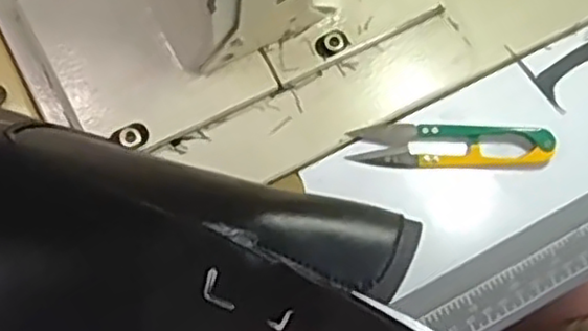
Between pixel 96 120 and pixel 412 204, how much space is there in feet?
0.53

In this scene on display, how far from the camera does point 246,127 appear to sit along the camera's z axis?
38.0cm

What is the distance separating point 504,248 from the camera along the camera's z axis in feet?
1.23

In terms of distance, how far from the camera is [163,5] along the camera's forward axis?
376mm

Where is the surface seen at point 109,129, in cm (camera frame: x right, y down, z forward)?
(-8.9, -1.8, 36.6)

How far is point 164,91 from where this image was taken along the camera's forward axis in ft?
1.22

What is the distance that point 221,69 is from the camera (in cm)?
37.5

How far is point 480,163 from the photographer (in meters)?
0.38

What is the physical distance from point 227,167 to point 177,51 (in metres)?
0.06

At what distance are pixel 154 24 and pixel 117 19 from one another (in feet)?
0.06

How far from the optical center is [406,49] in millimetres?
391

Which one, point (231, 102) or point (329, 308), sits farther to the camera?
point (231, 102)

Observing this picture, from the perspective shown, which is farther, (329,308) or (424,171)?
(424,171)

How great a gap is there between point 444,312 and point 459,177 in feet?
0.22

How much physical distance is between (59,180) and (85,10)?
188 mm

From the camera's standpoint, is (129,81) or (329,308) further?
(129,81)

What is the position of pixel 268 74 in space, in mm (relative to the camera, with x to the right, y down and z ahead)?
(-13, -46, 378)

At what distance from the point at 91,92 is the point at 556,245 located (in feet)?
0.80

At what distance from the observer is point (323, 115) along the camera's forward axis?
0.38 meters

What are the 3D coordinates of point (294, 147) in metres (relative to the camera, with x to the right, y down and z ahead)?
(0.000, -0.009, 0.380)

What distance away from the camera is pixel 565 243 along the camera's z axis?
0.38 meters
